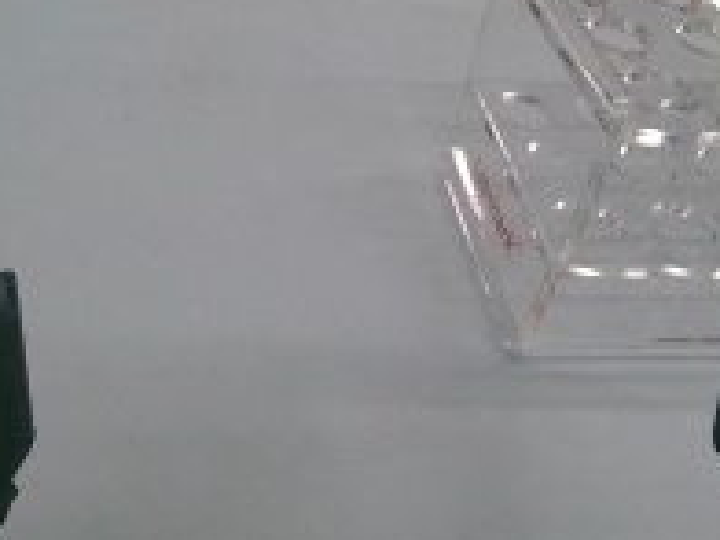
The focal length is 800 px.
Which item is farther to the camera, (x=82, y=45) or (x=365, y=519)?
(x=82, y=45)

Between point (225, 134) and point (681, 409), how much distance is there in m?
0.157

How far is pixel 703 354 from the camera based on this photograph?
0.222 metres

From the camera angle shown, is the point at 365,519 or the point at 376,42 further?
the point at 376,42

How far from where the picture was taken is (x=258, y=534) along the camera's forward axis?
0.163m

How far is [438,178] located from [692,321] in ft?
0.282

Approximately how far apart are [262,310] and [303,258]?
0.023 meters

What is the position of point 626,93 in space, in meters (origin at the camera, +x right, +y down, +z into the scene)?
(0.055, -0.037, 0.174)

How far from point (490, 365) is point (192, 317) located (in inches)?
3.03

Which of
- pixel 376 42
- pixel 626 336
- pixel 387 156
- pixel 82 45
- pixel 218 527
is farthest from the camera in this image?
pixel 376 42

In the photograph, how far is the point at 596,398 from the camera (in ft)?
0.672

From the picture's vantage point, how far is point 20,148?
23.9cm

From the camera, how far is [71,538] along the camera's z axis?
0.508 ft

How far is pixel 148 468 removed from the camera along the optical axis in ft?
0.556

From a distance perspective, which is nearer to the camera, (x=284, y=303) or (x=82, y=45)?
(x=284, y=303)

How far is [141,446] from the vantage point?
173 millimetres

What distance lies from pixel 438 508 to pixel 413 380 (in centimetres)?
3.5

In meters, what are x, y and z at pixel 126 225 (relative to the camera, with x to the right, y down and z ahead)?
(-0.066, -0.012, 0.222)

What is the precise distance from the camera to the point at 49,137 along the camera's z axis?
9.66 inches

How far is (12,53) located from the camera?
0.275m

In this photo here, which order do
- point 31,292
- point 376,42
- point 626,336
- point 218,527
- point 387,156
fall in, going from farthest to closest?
point 376,42, point 387,156, point 626,336, point 31,292, point 218,527

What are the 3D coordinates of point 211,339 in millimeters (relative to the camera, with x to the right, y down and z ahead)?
(-38, 18, 198)
